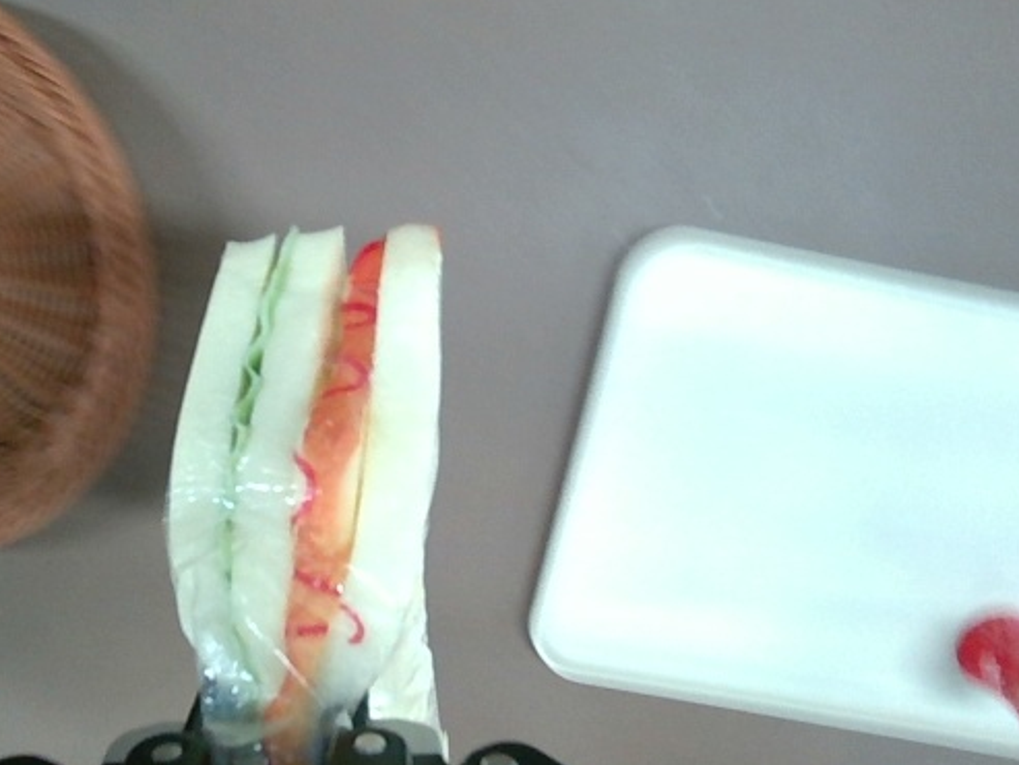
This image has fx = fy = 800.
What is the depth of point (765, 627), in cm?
47.8
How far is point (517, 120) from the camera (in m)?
0.41
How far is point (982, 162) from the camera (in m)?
0.41
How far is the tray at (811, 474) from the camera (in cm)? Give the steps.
True size ≈ 27.5 cm
Edges: (788, 717), (867, 267)
Apparent size = √((867 - 788)² + (717 - 267)²) = 457 px
Depth = focal length × true size / apparent size = 800 × 27.5 / 457 = 48.1 cm
